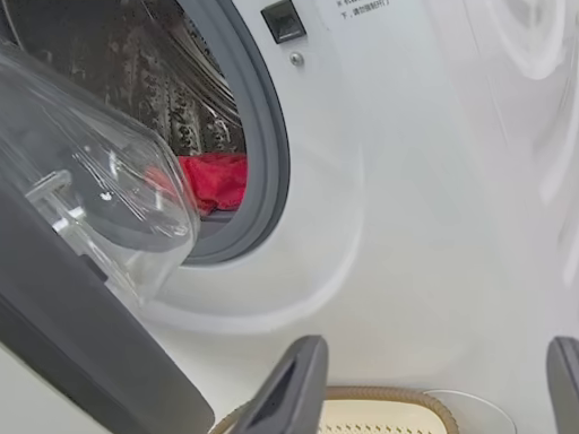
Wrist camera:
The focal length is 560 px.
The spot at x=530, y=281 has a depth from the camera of 38 cm.
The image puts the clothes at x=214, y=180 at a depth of 58 cm.
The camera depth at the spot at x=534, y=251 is 39 cm.
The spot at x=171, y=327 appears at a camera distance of 62 cm.
